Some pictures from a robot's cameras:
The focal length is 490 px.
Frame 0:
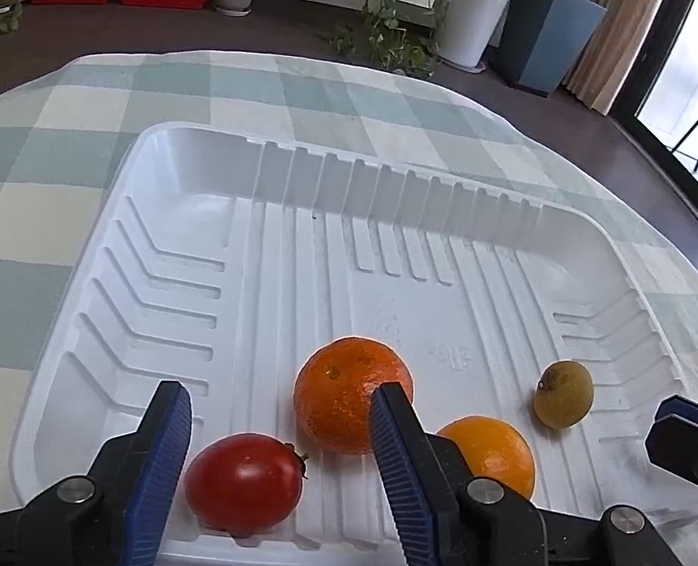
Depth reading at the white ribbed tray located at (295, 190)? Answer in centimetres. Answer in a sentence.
Measured from the camera, the white ribbed tray located at (295, 190) is 25cm away.
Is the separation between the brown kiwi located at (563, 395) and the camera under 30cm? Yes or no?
Yes
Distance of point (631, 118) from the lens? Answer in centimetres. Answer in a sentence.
From where the picture was taken, point (631, 118) is about 235cm away.
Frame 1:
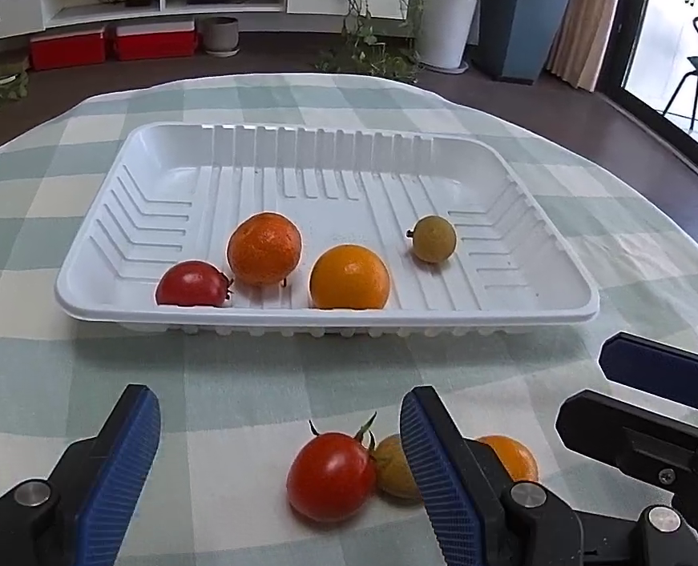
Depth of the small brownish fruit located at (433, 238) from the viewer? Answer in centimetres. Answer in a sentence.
The small brownish fruit located at (433, 238) is at a depth of 29cm.
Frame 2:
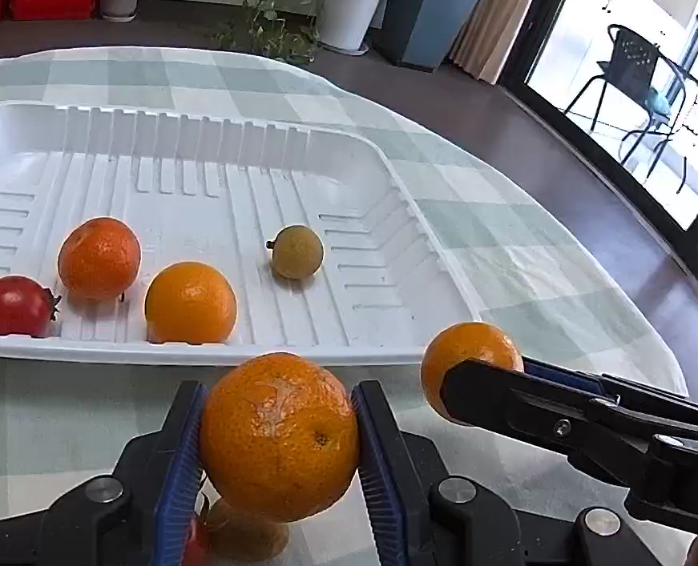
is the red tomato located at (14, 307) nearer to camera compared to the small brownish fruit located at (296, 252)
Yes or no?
Yes
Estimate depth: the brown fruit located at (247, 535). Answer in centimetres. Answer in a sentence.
From the viewpoint of this photo, the brown fruit located at (247, 535) is 15cm away.
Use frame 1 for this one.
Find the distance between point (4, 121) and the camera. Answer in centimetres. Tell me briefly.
Point (4, 121) is at a depth of 137cm.
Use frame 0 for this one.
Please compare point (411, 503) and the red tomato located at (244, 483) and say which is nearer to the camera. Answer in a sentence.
Of point (411, 503) and the red tomato located at (244, 483), the one in front from the camera's view is point (411, 503).
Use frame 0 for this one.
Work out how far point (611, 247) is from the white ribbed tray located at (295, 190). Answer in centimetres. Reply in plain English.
Straight-line distance, point (611, 247) to the white ribbed tray located at (295, 190): 19cm.
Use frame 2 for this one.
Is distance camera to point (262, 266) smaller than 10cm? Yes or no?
No
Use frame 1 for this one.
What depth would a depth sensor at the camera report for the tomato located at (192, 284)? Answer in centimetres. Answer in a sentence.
The range from the camera to the tomato located at (192, 284) is 22cm.
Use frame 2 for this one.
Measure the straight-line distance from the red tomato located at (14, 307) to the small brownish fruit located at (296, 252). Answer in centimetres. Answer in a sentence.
The 3D distance between the red tomato located at (14, 307) and the small brownish fruit located at (296, 252) comes to 14cm.
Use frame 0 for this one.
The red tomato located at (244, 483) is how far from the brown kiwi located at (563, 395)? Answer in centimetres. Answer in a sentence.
The distance of the brown kiwi located at (563, 395) from the red tomato located at (244, 483) is about 14cm.
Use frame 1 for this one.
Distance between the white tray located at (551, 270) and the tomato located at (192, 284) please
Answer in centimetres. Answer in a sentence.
From the white tray located at (551, 270) to the tomato located at (192, 284) it is 21cm.
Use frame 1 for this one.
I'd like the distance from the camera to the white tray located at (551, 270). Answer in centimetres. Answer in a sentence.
In camera coordinates, the white tray located at (551, 270) has a depth of 28cm.
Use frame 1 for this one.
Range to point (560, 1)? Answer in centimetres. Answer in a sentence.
As far as I can tell, point (560, 1) is 193cm from the camera.
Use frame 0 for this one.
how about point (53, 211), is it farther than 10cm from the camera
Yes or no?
Yes
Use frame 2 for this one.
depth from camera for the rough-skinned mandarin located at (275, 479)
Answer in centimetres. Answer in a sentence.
The range from the camera to the rough-skinned mandarin located at (275, 479) is 10cm.
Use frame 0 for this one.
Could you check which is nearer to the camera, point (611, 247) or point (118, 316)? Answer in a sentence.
Between point (611, 247) and point (118, 316), the one more in the foreground is point (118, 316).
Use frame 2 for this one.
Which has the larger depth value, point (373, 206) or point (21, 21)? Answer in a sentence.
Of point (373, 206) and point (21, 21), the one farther from the camera is point (21, 21).
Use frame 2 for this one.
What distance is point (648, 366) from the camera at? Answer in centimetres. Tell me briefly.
The distance from the camera to point (648, 366) is 32cm.
